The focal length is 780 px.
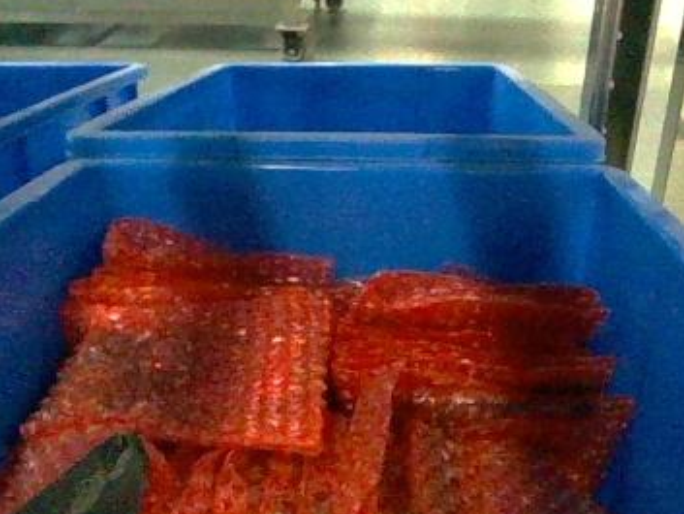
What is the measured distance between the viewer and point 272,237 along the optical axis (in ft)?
1.638

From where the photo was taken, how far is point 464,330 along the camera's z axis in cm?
41.1

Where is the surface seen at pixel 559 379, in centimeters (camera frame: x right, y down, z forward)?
(11.3, 6.4, 39.7)

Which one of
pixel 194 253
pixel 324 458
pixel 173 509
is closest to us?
pixel 173 509

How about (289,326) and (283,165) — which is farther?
(283,165)

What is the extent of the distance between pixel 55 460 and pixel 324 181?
0.231m

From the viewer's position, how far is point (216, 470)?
0.321 meters

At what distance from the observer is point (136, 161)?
19.40 inches

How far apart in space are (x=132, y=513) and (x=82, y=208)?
40.2 centimetres

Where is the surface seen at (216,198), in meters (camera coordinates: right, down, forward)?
(-0.078, -0.036, 0.493)

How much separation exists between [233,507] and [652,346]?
0.660 feet

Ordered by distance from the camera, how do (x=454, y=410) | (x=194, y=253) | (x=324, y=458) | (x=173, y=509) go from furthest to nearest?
(x=194, y=253)
(x=454, y=410)
(x=324, y=458)
(x=173, y=509)

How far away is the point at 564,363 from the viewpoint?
0.402m

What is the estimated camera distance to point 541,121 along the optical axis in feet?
2.051

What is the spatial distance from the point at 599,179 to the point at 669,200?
31.9 centimetres

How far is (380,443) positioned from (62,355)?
0.202 m

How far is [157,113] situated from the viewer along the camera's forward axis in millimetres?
658

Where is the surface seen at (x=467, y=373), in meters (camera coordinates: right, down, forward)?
(0.064, 0.059, 0.389)

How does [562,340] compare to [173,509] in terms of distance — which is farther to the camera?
[562,340]

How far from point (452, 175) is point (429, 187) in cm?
1.6

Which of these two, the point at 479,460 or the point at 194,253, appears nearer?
the point at 479,460

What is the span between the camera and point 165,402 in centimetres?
36.0

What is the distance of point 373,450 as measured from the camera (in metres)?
0.322
